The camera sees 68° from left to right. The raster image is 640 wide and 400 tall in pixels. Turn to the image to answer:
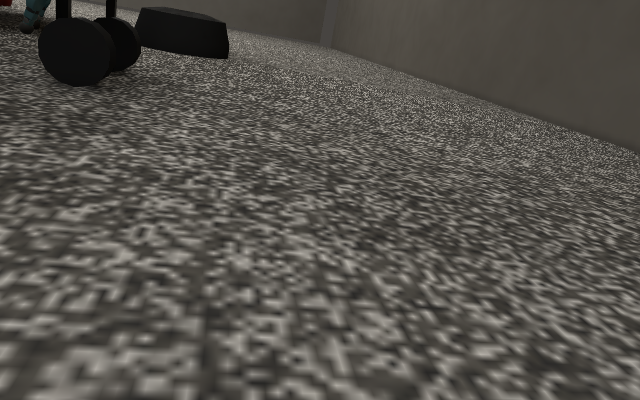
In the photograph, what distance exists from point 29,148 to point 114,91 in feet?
1.584

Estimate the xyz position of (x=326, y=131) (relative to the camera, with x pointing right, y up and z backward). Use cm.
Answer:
(1.4, 15.1, -104.9)

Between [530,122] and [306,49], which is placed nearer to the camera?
[530,122]

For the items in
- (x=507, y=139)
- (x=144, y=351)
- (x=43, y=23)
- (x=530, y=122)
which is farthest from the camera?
(x=43, y=23)

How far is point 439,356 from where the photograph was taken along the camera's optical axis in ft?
1.122

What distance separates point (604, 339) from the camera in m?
0.408

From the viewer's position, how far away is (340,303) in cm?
38.6

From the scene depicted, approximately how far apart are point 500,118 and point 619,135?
17.09 inches

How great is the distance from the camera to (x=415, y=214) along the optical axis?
0.628m

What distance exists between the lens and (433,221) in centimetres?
61.5

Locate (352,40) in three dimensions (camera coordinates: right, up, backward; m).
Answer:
(0.412, 2.023, -6.044)

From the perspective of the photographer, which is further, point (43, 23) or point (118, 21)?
point (43, 23)

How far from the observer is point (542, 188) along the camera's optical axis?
0.906 m

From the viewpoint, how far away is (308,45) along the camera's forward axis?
652.0 centimetres

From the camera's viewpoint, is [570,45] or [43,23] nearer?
[570,45]

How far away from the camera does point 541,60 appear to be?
2317 mm

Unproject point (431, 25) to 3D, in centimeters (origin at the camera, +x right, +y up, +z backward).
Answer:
(85.7, 134.1, -366.3)

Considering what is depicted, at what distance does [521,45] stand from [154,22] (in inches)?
71.75

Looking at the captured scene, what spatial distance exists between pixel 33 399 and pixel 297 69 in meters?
2.349

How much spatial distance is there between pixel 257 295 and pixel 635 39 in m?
1.995

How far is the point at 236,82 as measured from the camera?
1.548 m

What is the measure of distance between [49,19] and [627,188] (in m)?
2.831

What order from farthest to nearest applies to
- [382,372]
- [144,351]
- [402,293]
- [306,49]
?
[306,49]
[402,293]
[382,372]
[144,351]
